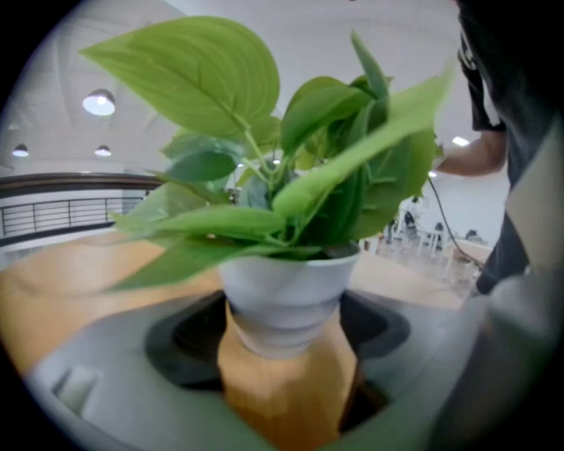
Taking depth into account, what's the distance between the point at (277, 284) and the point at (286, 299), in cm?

1.3 cm

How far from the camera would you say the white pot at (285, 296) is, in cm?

6.9 cm

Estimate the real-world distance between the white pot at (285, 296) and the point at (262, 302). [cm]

1.6 cm

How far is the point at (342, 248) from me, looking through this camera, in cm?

9.9 cm

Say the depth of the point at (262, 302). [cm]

7.3 cm

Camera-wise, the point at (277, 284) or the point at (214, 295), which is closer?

the point at (277, 284)

